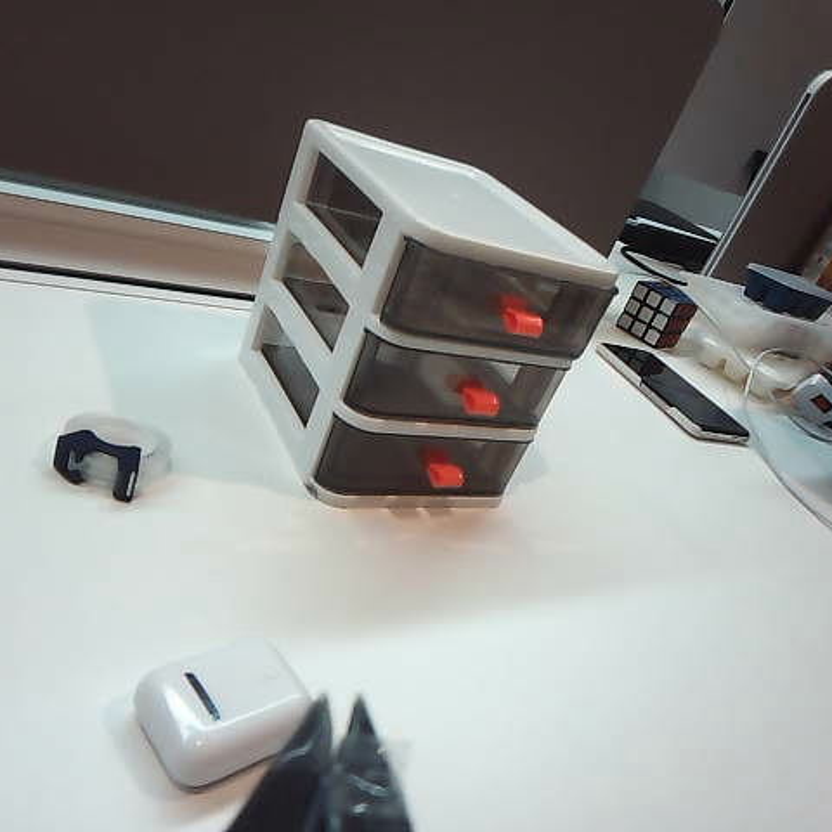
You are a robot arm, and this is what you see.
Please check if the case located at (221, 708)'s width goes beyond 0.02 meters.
Yes
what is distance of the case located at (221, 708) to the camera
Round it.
Around 0.26 meters
